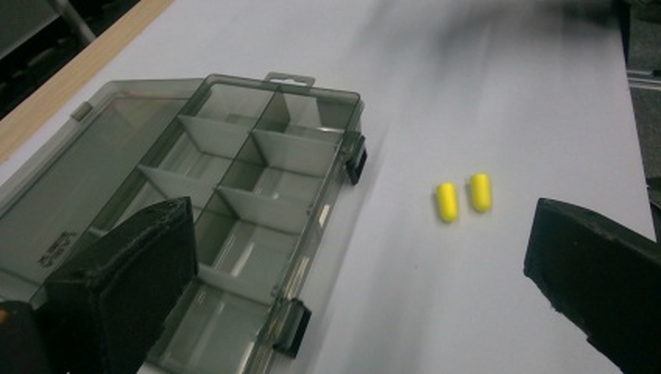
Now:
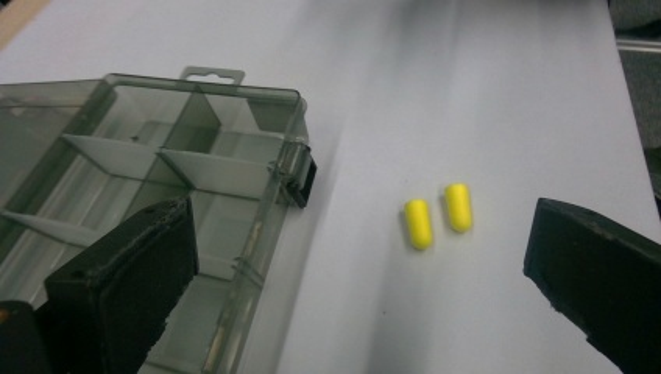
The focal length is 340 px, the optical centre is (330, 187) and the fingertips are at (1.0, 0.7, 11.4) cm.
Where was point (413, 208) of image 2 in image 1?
[443, 190]
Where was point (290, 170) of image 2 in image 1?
[350, 151]
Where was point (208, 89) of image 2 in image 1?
[287, 89]
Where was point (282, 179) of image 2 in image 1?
[343, 158]
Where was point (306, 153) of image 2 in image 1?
[361, 141]
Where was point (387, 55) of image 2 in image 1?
[427, 72]
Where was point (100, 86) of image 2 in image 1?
[203, 83]
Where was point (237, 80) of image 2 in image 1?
[309, 84]
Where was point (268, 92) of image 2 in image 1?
[335, 94]
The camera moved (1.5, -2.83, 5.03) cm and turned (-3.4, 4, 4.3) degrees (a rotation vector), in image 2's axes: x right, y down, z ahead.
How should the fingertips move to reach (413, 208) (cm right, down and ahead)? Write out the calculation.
In image 1: (443, 190)
Lens distortion: small
Corrected for the turn = (443, 190) rotated by (3.4, -4, -4.3) degrees = (417, 163)
Disparity in y = 163 − 208 = -45 px
Pixels from centre = 163 − 187 = -24 px
Depth = (focal length × move down − pixels from centre × move ahead) ÷ disparity = (340 × (-2.83) − (-24) × 5.03) ÷ (-45) = (-962.2 − (-120.72)) ÷ (-45) = -841.48 ÷ (-45) = 18.7 cm
Right of the camera = (x − centre x) × depth ÷ focal length = (413 − 330) × 18.7 ÷ 340 = 4.6 cm
Down from the camera = (y − centre y) × depth ÷ focal length = (208 − 187) × 18.7 ÷ 340 = 1.2 cm
Offset = (right, down, depth) − fingertips = (4.6, 1.2, 18.7) − (1.0, 0.7, 11.4) = (3.6, 0.5, 7.3) cm
Between the fingers? no
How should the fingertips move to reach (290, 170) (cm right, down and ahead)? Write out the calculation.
In image 1: (350, 151)
Lens distortion: small
Corrected for the turn = (350, 151) rotated by (3.4, -4, -4.3) degrees = (323, 130)
Disparity in y = 130 − 170 = -40 px
Pixels from centre = 130 − 187 = -57 px
Depth = (focal length × move down − pixels from centre × move ahead) ÷ disparity = (340 × (-2.83) − (-57) × 5.03) ÷ (-40) = (-962.2 − (-286.71)) ÷ (-40) = -675.49 ÷ (-40) = 16.9 cm
Right of the camera = (x − centre x) × depth ÷ focal length = (290 − 330) × 16.9 ÷ 340 = -2.0 cm
Down from the camera = (y − centre y) × depth ÷ focal length = (170 − 187) × 16.9 ÷ 340 = -0.8 cm
Offset = (right, down, depth) − fingertips = (-2.0, -0.8, 16.9) − (1.0, 0.7, 11.4) = (-3.0, -1.5, 5.5) cm
Between the fingers? no
